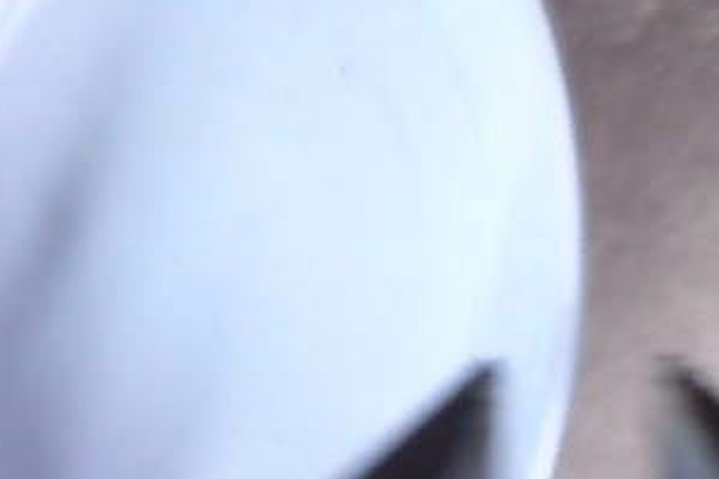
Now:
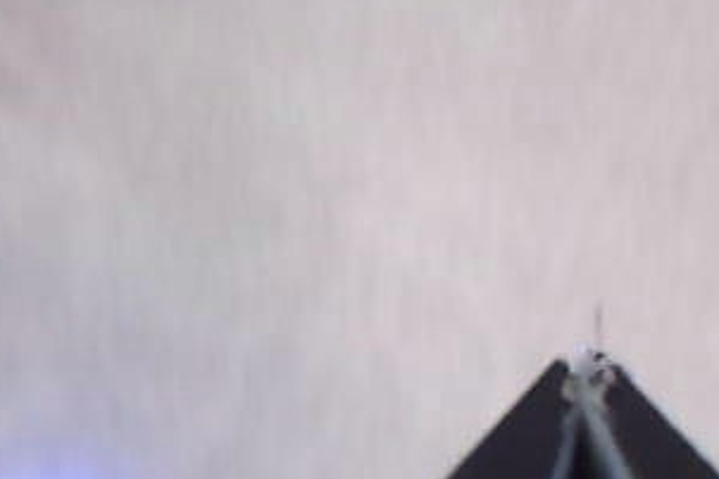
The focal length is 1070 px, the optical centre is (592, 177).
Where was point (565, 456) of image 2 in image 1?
on the gripper
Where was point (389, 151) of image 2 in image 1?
out of view
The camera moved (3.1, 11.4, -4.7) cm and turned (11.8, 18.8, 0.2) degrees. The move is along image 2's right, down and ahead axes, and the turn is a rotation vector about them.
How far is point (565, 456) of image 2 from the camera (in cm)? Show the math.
In image 1: it moves with the camera, so can't triangulate
Estimated depth ≈ 10.5 cm
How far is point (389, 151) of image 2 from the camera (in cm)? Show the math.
In image 1: out of view, so can't triangulate
Estimated depth ≈ 38.2 cm
